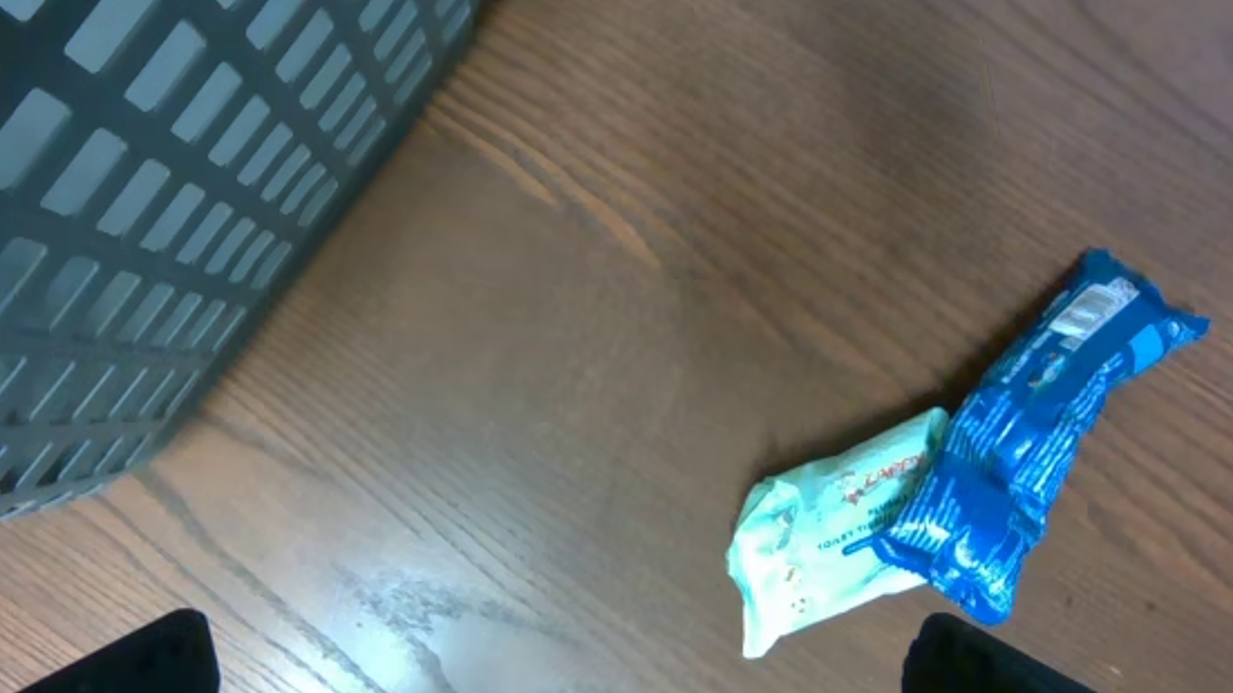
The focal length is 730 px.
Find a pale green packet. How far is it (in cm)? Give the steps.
Pixel: (815, 508)
Opposite edges: (814, 461), (872, 597)
Span in the image = sqrt((872 - 814)**2 + (597 - 461)**2) = 148 px
Real span ~ 6.5 cm
Depth = focal length * real span / span in the image = 730 * 6.5 / 148 = 32.1 cm
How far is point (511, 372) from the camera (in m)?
0.37
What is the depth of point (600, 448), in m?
0.37
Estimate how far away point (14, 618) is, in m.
0.38
